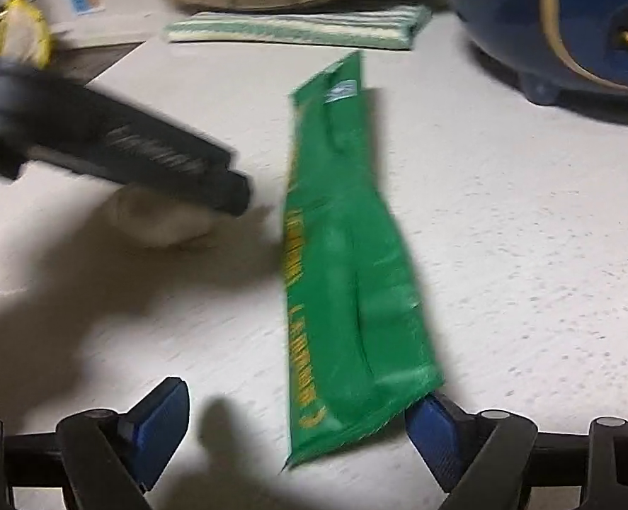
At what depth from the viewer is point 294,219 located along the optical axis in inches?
8.93

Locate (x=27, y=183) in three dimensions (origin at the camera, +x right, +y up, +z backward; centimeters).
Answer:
(-18.5, 4.7, -30.4)

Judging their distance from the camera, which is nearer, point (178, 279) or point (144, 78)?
point (178, 279)

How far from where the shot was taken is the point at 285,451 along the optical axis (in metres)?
0.164

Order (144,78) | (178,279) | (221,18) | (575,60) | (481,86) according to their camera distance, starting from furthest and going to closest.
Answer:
(221,18) → (144,78) → (481,86) → (575,60) → (178,279)

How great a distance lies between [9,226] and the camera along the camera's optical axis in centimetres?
27.1

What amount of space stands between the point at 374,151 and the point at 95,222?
157 millimetres

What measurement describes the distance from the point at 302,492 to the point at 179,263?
0.400 feet

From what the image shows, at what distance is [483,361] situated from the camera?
0.183 m

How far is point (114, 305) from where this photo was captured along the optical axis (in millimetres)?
218

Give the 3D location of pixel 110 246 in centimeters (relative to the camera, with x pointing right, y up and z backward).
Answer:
(-10.0, 0.4, -24.8)

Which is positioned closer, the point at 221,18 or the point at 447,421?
the point at 447,421

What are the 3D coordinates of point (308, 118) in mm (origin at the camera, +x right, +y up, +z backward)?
(-3, 72, -272)

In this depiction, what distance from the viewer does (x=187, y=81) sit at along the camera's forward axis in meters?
0.389

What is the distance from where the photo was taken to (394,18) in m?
0.427

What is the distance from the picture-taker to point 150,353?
0.650 ft

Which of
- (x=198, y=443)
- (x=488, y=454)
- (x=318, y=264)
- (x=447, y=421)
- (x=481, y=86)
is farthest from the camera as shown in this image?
(x=481, y=86)

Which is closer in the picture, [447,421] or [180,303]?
[447,421]

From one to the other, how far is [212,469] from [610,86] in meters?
0.293

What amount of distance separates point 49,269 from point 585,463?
243mm

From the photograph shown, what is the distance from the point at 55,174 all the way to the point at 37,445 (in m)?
0.270

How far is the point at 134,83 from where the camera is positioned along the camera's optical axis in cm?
40.0

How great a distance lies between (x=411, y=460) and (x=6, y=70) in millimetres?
160
